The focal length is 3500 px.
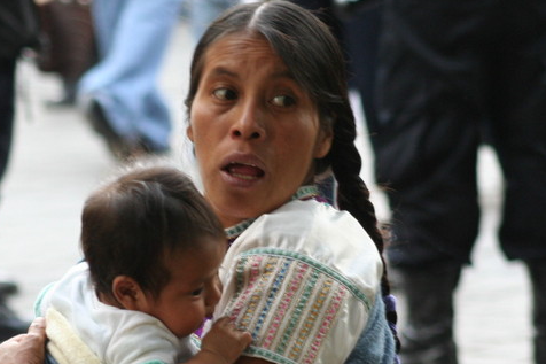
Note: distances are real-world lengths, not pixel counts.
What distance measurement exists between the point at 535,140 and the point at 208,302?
15.8 ft

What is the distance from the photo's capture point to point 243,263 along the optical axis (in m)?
4.41

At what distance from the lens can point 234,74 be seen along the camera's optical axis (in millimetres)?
4686

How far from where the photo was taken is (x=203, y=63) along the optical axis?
4830mm

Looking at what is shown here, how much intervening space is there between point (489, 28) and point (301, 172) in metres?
4.35

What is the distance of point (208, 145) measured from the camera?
4722mm

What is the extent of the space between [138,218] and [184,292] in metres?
0.12

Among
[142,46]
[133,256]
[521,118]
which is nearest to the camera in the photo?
[133,256]

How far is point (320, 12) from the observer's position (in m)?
5.22

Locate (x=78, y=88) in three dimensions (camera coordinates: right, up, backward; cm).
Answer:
(-106, 51, -1914)

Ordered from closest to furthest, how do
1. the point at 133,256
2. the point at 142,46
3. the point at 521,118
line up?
the point at 133,256 → the point at 521,118 → the point at 142,46

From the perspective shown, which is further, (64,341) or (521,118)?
(521,118)

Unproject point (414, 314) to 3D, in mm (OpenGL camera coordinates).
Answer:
(376, -350, -9289)

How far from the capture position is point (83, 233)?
13.9ft

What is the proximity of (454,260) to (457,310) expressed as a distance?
76.0 inches

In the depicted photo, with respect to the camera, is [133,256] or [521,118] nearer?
[133,256]

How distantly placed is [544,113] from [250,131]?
14.9 feet

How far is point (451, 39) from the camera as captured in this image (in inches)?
355

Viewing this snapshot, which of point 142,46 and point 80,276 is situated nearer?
point 80,276

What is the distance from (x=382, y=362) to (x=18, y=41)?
5362 millimetres

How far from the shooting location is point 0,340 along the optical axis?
10112 millimetres

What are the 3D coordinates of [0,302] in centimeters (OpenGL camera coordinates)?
(-81, -36, -1035)

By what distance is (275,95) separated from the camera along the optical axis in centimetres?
466
